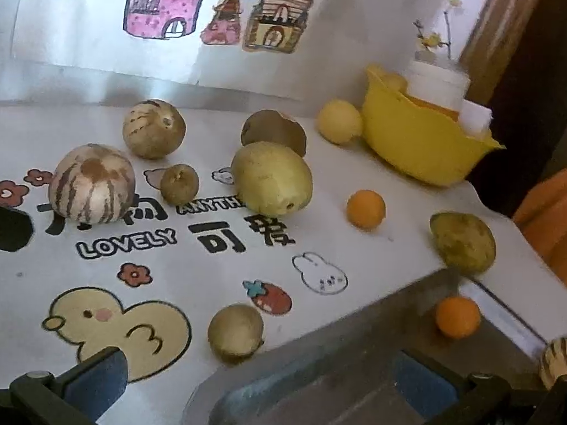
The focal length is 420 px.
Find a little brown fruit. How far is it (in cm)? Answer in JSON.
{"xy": [180, 184], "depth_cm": 27.1}
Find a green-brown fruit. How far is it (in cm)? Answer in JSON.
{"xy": [463, 242], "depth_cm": 34.0}
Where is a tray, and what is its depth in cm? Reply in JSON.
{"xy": [311, 401], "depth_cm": 19.4}
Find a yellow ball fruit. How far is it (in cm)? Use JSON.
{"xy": [340, 122], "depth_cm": 48.8}
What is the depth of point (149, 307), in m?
0.205
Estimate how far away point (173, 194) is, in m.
0.273
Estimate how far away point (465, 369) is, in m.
0.251
